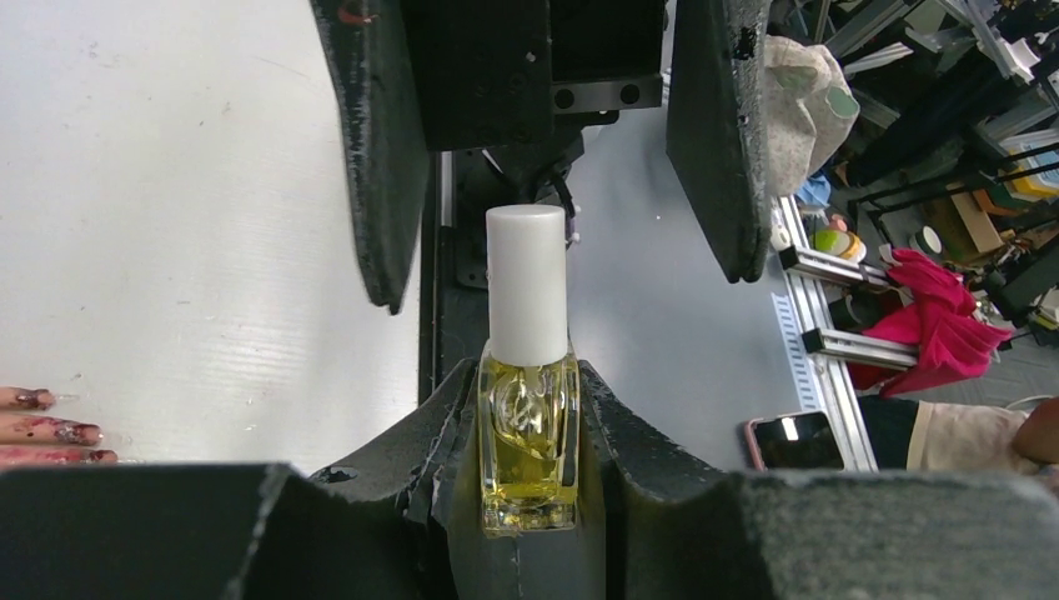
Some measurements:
Along the viewing direction, how far away is the cap (mm)?
Answer: 108 millimeters
is the bottle thinner than 40 millimeters across
Answer: Yes
If you stretched a string from the bottle near (527, 369) straight to the cap near (523, 225), how long would it be (mm)?
Answer: 30 millimeters
I'd like the real length of the bottle, please. In mm, please.
Answer: 68 millimeters
Estimate depth: the bottle. In mm, please.
Answer: 113 millimeters
